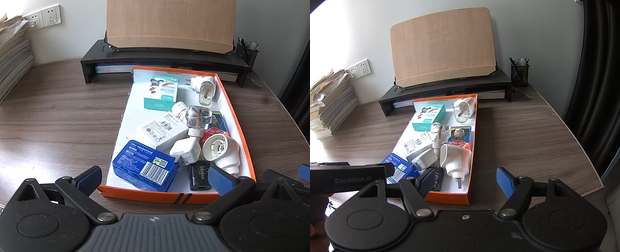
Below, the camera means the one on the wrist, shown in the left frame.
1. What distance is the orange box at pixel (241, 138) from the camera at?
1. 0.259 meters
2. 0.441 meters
1.
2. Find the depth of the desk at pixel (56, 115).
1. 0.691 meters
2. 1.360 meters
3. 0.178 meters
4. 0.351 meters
4.
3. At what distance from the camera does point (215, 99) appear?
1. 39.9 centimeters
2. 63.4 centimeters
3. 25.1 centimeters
1.
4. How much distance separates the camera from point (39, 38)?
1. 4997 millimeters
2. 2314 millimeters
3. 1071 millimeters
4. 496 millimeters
4.
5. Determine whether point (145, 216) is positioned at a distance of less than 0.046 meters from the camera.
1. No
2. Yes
1.
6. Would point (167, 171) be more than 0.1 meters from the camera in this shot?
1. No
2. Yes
2.
